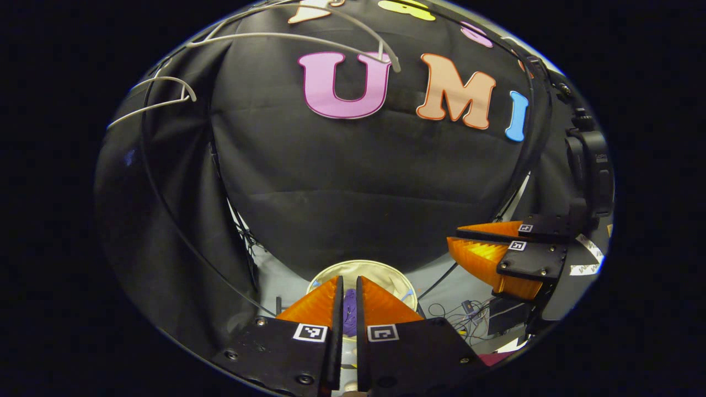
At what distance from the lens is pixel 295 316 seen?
3.46 inches

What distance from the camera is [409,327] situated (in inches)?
2.78

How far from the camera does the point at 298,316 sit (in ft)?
0.289
